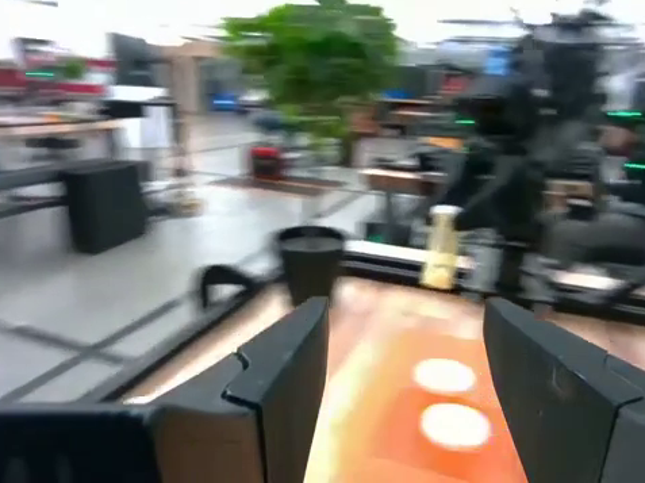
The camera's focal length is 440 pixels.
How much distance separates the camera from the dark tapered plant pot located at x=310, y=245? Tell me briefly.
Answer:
That's 65.5 centimetres.
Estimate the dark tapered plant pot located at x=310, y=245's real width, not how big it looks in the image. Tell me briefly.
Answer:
Somewhere near 9.0 centimetres.
